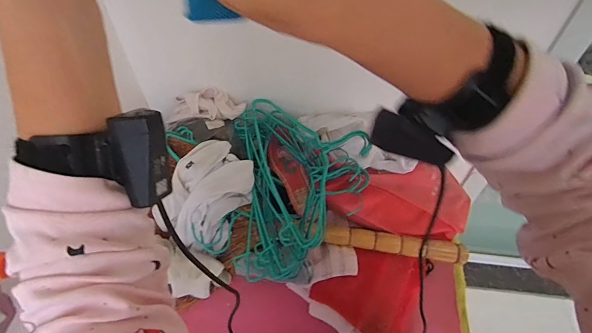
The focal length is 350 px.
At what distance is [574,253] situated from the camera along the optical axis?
23.3 centimetres

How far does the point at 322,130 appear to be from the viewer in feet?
2.673

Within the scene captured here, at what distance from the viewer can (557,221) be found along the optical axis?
0.842ft

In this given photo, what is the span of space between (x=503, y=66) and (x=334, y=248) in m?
0.587

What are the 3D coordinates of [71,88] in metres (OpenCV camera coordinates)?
(-0.154, -0.053, 0.241)

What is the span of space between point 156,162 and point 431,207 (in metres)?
0.656

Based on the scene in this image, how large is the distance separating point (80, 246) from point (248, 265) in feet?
1.498

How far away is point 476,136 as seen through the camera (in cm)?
25.3

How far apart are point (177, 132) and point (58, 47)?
0.545m

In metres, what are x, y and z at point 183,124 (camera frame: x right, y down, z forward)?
(-0.261, -0.098, 0.816)

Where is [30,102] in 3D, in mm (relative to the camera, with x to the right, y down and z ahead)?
(-178, -43, 236)

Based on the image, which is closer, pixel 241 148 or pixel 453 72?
pixel 453 72

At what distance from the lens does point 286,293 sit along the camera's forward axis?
761 millimetres

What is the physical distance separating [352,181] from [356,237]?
120 mm

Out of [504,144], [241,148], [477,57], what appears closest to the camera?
[477,57]

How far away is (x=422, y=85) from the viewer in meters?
0.237

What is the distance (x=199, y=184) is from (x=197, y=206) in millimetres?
45

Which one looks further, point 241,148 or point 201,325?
point 241,148

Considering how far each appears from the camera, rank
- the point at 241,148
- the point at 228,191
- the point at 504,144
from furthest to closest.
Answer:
the point at 241,148
the point at 228,191
the point at 504,144

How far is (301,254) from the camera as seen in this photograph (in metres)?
0.648

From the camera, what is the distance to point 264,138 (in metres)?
0.844

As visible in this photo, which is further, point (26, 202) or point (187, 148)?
point (187, 148)

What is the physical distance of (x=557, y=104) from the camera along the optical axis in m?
0.229
